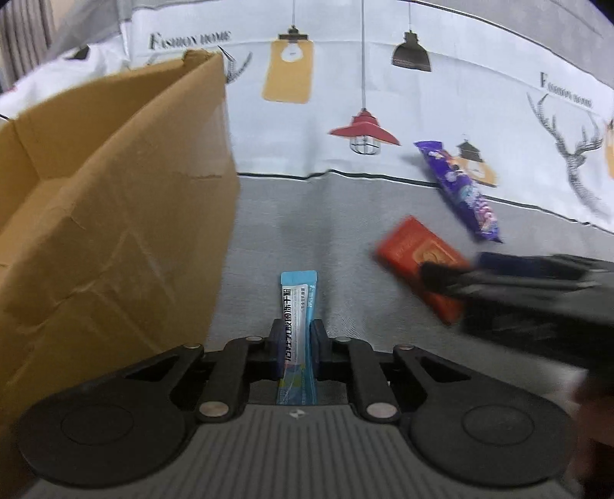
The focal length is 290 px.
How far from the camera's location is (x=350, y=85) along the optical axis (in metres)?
0.316

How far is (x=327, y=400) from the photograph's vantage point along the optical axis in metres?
0.137

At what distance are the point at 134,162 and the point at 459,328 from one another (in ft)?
0.668

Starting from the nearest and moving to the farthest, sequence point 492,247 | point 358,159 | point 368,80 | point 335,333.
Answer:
1. point 335,333
2. point 492,247
3. point 358,159
4. point 368,80

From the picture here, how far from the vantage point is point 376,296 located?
7.27 inches

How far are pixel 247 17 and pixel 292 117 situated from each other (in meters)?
0.190

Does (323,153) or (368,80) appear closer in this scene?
(323,153)

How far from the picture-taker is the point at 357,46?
1.002 ft

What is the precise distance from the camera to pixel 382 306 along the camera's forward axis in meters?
0.180

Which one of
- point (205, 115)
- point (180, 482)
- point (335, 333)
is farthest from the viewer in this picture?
point (335, 333)

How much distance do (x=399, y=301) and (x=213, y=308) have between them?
0.406 feet

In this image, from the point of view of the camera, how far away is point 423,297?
7.27 inches

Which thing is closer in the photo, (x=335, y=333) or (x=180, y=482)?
(x=180, y=482)

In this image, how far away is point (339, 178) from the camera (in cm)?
25.9

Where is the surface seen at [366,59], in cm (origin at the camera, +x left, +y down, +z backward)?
(-8.7, -26.4, -30.9)

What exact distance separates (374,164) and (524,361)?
22.4cm

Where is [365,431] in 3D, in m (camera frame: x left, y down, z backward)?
(-0.014, 0.037, -0.052)

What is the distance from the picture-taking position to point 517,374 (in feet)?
0.467

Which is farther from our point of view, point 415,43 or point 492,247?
point 415,43

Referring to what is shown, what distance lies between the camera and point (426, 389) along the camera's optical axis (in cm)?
6.4

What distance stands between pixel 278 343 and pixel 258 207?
0.160m

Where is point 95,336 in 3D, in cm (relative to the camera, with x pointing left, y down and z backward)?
(6.4, 2.4, -7.0)

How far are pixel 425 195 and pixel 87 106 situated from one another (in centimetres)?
32.9
